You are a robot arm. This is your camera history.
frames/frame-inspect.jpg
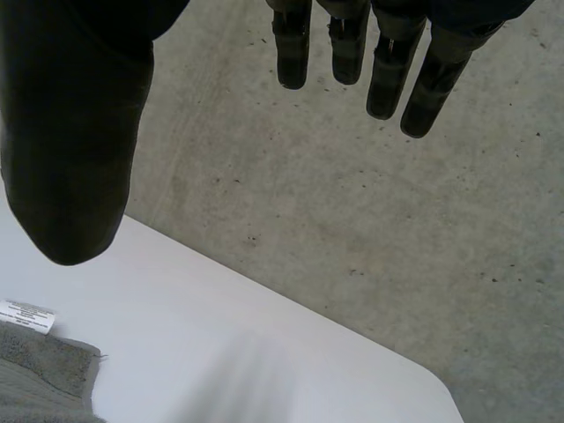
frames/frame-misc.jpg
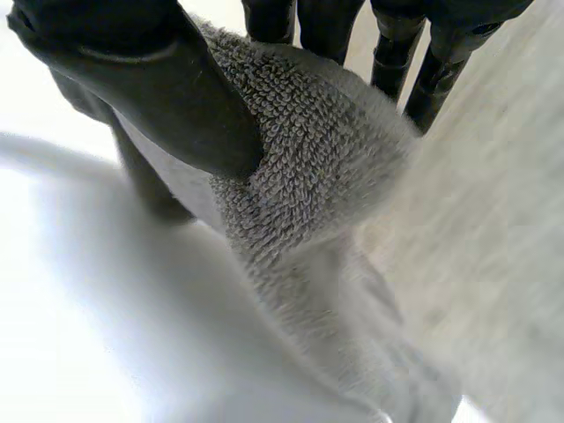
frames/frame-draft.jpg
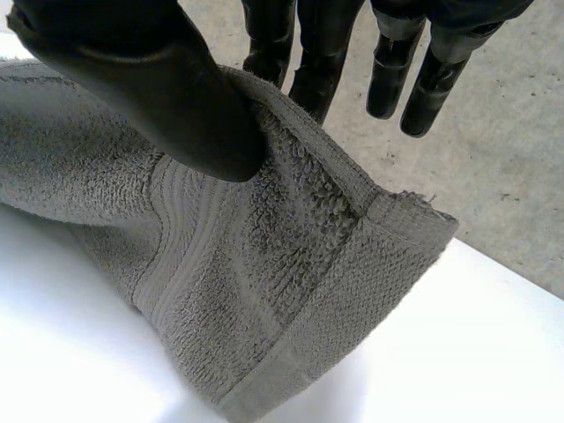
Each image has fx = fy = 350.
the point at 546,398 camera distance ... 14.0 in
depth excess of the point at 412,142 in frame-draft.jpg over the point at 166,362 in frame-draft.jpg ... 16.5 in
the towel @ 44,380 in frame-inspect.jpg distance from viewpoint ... 12.1 in
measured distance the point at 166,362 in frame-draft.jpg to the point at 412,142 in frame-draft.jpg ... 22.6 in
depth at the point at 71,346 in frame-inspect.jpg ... 13.6 in
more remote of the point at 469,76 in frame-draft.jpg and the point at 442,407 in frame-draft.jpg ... the point at 469,76 in frame-draft.jpg
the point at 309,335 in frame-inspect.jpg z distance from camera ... 23.3 in
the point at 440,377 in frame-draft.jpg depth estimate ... 12.9 in
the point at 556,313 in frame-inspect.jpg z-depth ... 23.9 in
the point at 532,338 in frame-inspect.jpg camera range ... 24.4 in
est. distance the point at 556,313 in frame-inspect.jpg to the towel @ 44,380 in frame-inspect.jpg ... 30.0 in
